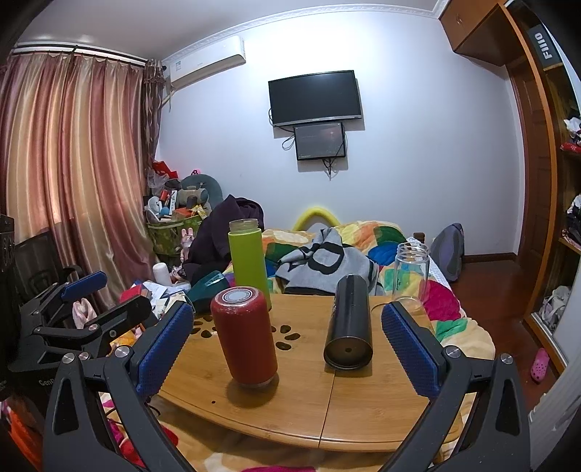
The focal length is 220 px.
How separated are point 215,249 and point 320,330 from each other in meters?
0.898

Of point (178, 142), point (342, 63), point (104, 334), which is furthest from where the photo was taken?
point (178, 142)

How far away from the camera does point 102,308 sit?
1.329 m

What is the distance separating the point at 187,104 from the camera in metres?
1.894

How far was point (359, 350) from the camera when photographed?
9.92 inches

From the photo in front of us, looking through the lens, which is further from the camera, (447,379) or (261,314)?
(261,314)

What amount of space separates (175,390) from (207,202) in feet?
6.288

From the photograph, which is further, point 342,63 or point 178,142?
point 178,142

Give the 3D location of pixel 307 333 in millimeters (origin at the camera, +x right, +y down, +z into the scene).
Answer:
(37, 154, 351)

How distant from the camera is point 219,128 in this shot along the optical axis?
1.899m

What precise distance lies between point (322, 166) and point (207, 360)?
1.748 meters

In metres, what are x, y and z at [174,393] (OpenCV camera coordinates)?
(-0.148, 0.204, 0.222)

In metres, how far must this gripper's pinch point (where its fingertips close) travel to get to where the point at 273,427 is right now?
0.172

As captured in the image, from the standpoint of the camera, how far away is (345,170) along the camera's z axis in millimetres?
1745

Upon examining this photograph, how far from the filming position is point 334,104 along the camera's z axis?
60.47 inches

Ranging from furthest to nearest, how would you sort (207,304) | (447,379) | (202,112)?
(202,112) → (207,304) → (447,379)

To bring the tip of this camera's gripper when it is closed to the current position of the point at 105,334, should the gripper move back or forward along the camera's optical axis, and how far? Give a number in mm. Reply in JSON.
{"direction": "back", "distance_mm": 36}

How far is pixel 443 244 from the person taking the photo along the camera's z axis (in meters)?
1.495

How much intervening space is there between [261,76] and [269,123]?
497 mm

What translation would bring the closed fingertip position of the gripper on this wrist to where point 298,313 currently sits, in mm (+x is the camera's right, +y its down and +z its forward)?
(24, 103, 290)

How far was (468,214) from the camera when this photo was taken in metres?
1.516

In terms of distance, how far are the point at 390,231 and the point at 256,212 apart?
729 mm

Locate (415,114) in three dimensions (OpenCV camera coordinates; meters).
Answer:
(1.085, -1.052, 1.412)

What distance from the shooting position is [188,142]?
2017 millimetres

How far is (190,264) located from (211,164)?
4.164 ft

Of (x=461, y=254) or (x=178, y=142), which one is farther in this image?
(x=178, y=142)

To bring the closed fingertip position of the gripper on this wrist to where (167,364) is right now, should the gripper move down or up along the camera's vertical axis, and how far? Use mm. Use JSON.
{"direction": "down", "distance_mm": 17}
